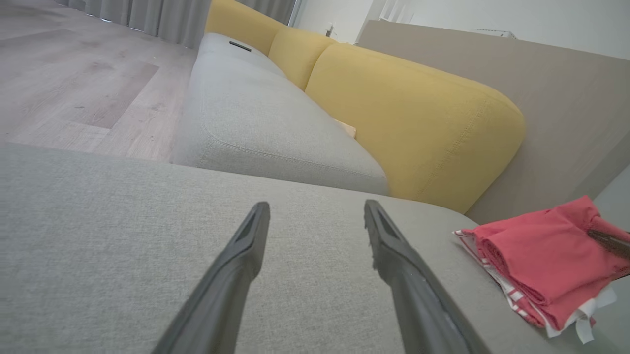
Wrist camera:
Input: Between the back cushion @ x=408, y=113 and pixel x=380, y=244, what's the distance (metres)? Just the number.
Output: 0.786
Input: Between pixel x=222, y=121 and pixel x=307, y=328, what's the distance (metres)? Just the number.
Output: 0.480
Input: Between pixel x=405, y=296 and pixel x=329, y=296, what's the distance (metres)? Just the number.
Output: 0.148
Input: Between pixel x=534, y=110 and pixel x=400, y=173, what's the distance (metres)? Just the number.
Output: 0.467
Input: How far back from the lens is the back cushion @ x=408, y=113 (metres)? Just the number.
Output: 0.769
